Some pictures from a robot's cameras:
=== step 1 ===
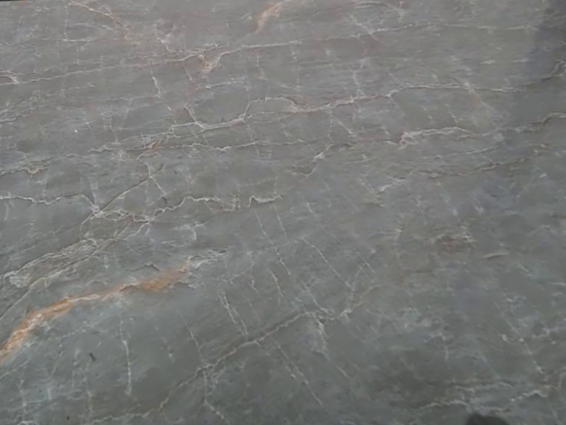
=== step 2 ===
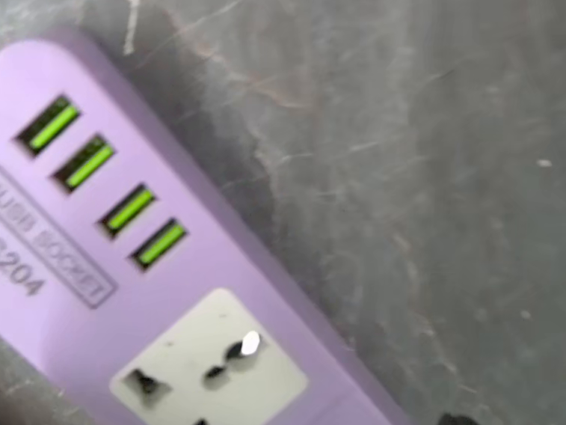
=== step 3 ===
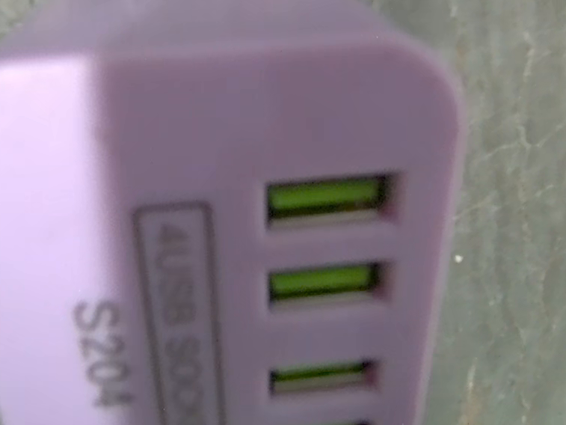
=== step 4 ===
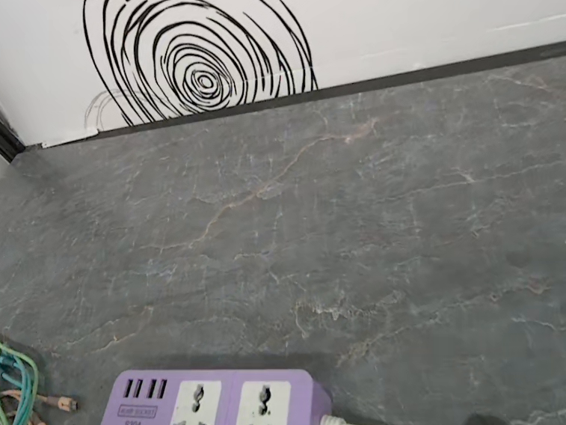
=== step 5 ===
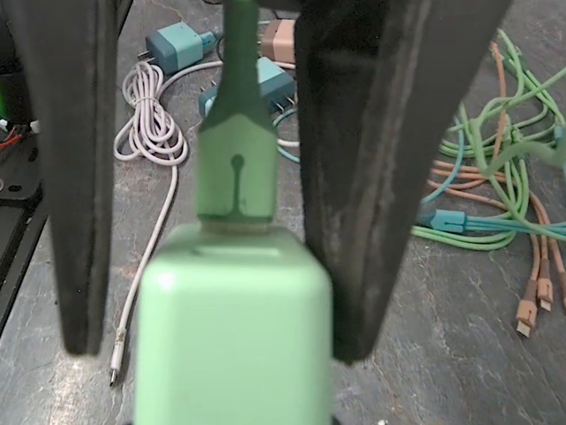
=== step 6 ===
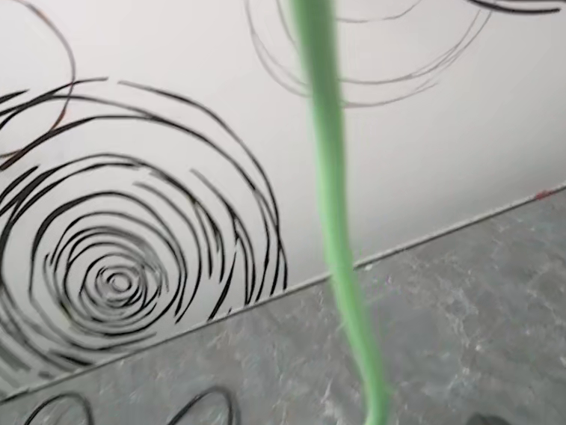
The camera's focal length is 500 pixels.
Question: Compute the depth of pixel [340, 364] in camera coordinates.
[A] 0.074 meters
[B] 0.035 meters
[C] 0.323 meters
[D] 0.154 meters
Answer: [C]

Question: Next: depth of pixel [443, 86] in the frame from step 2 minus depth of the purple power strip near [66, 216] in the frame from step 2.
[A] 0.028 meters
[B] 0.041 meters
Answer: [B]

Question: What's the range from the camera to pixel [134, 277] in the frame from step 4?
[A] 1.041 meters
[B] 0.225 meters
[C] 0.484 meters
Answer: [C]

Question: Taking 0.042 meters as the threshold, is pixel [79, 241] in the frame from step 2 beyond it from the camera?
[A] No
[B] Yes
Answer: [B]

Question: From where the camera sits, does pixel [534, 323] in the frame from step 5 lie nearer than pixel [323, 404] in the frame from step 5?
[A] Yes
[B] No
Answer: [B]

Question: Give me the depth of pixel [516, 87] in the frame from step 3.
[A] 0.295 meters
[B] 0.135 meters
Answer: [B]

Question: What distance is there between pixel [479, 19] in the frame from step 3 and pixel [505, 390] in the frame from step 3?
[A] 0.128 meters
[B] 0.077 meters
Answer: [A]

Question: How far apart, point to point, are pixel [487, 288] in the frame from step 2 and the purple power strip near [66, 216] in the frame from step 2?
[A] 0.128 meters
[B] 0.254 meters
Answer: [A]

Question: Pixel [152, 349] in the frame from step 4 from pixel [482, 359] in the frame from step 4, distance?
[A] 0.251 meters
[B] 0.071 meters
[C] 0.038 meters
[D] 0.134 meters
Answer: [A]

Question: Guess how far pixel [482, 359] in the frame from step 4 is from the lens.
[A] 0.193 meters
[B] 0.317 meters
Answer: [B]

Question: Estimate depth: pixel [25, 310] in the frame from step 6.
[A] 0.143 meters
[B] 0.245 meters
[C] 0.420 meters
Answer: [C]

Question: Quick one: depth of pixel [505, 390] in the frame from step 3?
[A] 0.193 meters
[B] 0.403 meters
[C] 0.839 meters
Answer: [A]

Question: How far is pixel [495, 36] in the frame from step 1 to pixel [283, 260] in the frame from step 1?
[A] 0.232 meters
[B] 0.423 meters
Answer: [A]

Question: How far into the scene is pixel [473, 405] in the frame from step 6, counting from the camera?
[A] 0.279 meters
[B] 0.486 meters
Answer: [A]

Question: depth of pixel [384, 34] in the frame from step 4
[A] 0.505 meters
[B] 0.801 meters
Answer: [A]

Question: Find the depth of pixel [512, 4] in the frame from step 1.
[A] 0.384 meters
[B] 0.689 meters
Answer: [A]

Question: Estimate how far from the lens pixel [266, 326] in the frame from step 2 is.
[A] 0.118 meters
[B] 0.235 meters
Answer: [A]

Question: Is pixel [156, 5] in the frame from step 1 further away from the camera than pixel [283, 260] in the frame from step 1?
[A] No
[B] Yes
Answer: [B]

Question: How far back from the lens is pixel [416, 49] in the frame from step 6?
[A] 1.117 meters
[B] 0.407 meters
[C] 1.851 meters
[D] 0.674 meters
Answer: [B]

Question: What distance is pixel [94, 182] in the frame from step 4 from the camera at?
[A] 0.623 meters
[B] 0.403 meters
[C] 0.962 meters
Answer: [A]

